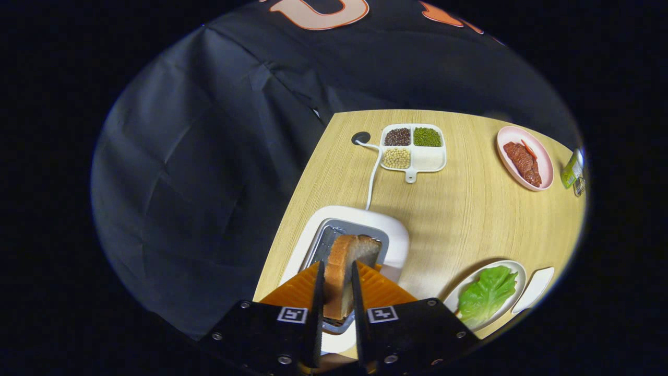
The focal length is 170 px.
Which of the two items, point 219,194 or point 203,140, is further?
point 219,194

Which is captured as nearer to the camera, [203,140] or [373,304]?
[373,304]

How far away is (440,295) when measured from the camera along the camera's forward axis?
21.8 centimetres

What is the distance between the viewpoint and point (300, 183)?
500 mm

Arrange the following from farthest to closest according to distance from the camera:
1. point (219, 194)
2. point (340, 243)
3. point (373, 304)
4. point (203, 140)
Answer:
point (219, 194) → point (203, 140) → point (340, 243) → point (373, 304)

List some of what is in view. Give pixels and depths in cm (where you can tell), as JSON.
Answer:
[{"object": "white plate", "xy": [514, 266]}, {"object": "small white tray", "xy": [535, 287]}, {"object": "white toaster", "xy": [365, 216], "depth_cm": 17.8}, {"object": "green packet", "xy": [572, 168]}]

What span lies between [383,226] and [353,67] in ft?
2.099

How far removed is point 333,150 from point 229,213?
56.4 cm

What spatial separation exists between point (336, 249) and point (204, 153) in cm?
70.2

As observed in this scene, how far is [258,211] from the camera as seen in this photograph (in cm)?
80.6

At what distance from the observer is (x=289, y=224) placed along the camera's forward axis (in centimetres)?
44.0

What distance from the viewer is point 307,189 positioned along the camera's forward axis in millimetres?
477

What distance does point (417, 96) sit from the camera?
0.469 metres

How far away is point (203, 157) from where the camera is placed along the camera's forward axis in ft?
1.686

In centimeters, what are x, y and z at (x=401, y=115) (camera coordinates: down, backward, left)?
(-28.4, -45.9, -19.5)

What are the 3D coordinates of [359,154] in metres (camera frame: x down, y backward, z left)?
(-0.125, -0.454, -0.057)

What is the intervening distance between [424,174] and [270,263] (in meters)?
0.465

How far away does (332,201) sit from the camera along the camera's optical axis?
1.388 ft
